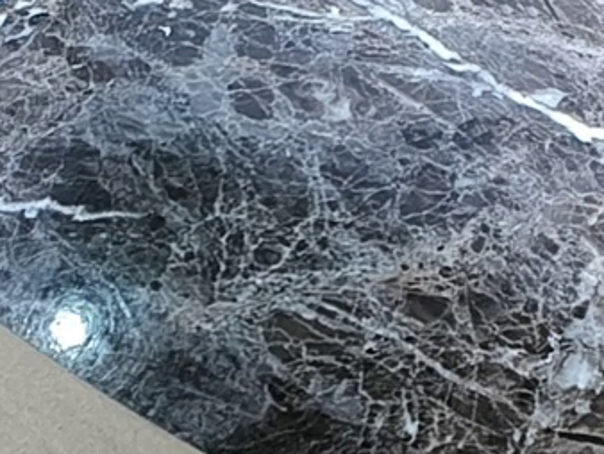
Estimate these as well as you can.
- How much further from the camera does the spot at pixel 461,16 appear to be than the spot at pixel 440,444? Give it in inches.
- 2.6 in
- How far away does the spot at pixel 390,151 sit from the point where this was shot? Give it in inches.
- 7.5 in
- distance camera the spot at pixel 0,302
Give it in inches.
- 6.7 in
- At what distance from the camera does the spot at pixel 56,229 appear? Give it in inches.
- 7.1 in
